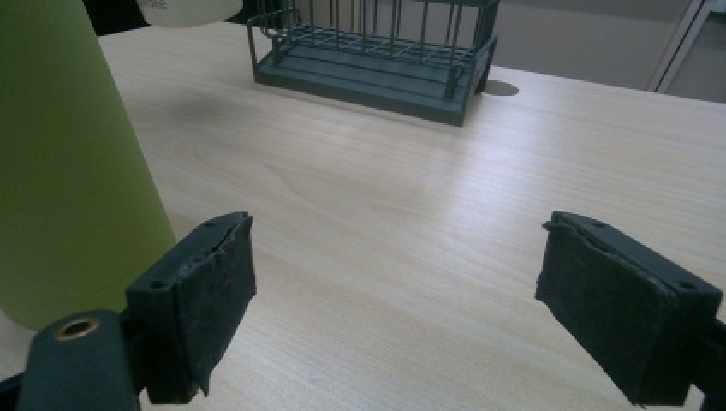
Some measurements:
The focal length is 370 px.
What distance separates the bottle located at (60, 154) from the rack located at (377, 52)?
31.7 cm
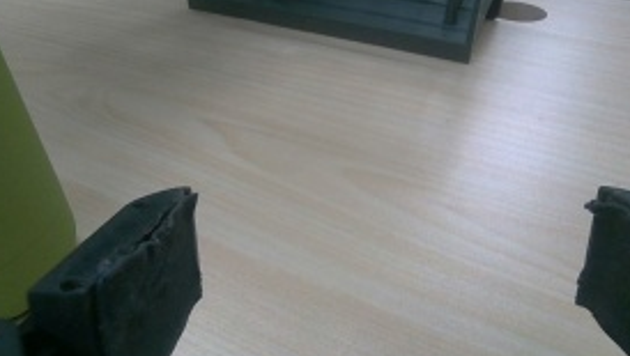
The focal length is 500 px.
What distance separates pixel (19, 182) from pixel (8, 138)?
1.4 cm
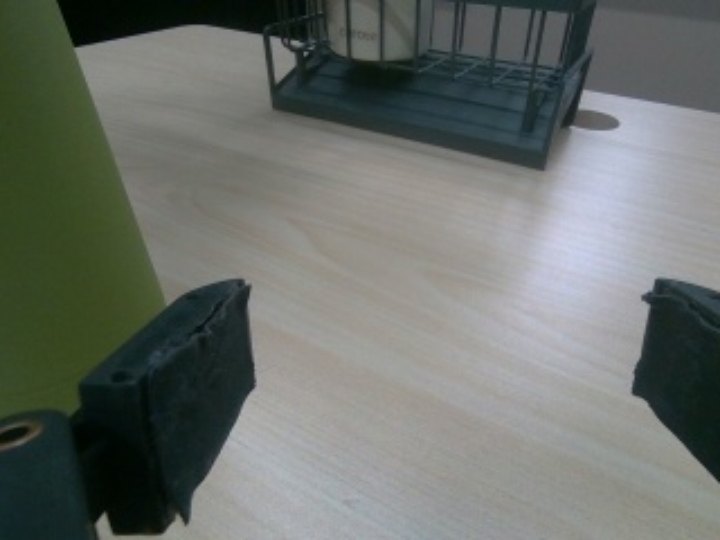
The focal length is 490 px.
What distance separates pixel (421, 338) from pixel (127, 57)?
49.9 cm
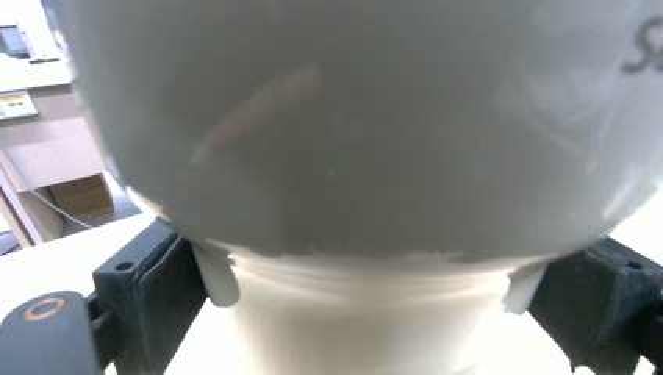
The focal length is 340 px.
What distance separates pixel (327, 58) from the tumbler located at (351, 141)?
1.0 cm
